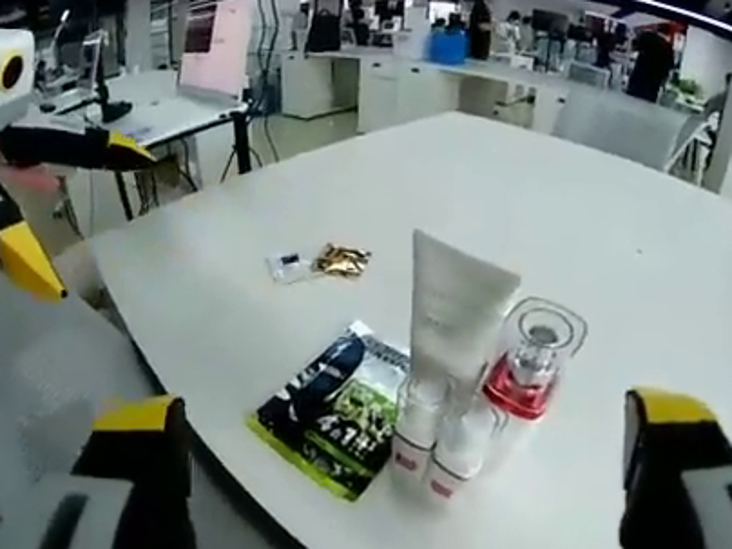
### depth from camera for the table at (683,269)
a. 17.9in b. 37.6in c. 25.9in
a

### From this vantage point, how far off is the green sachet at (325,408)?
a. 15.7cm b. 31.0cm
b

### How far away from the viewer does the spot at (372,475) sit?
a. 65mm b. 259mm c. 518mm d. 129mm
b

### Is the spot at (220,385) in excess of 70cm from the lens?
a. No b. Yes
a

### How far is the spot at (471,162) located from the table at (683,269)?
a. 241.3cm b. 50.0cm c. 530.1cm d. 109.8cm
b

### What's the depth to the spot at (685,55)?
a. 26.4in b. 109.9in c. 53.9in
b

